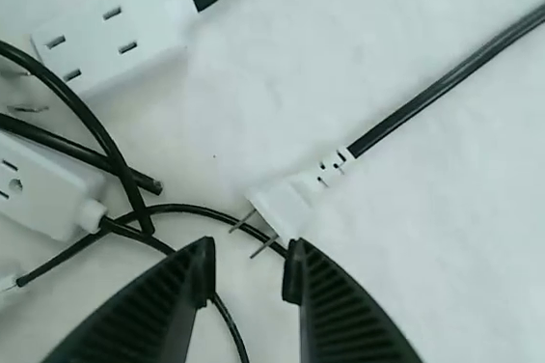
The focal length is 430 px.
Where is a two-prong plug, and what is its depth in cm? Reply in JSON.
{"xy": [286, 205], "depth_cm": 17.0}
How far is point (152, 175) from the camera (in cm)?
17.4
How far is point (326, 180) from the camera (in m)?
0.17
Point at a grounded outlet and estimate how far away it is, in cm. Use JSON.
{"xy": [23, 184], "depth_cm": 16.5}
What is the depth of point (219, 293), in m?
0.18
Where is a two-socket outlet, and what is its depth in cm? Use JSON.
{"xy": [111, 37], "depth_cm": 16.4}
